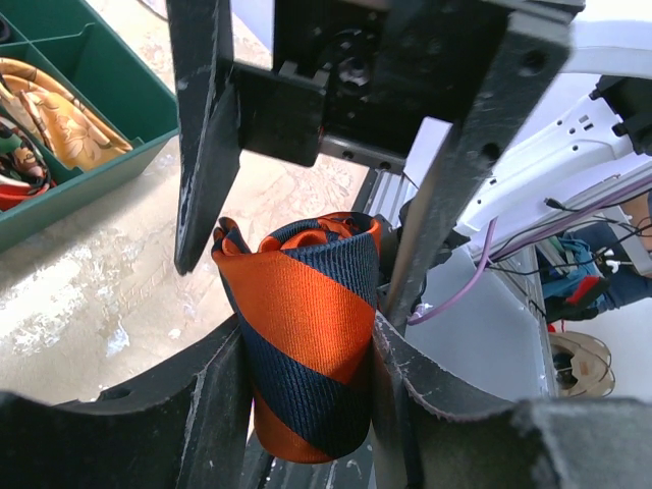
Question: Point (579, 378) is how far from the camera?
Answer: 208.3 cm

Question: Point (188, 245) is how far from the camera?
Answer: 16.0 cm

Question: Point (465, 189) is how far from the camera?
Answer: 14.9 cm

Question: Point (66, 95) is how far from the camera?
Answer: 30.9 cm

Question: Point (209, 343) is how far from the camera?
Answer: 10.1 cm

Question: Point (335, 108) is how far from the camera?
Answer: 19.5 cm

